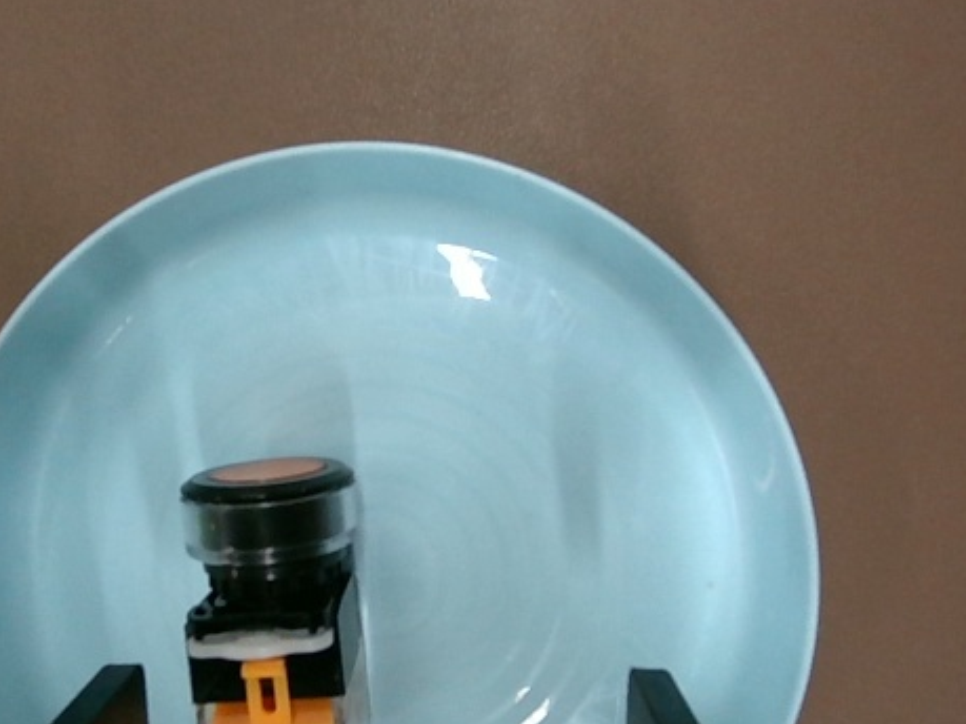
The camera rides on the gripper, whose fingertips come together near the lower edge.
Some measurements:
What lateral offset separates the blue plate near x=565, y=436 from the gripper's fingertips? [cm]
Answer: 3.8 cm right
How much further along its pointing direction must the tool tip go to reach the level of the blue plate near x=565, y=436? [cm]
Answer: around 2.0 cm
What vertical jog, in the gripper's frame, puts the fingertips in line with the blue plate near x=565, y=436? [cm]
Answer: 5.4 cm up
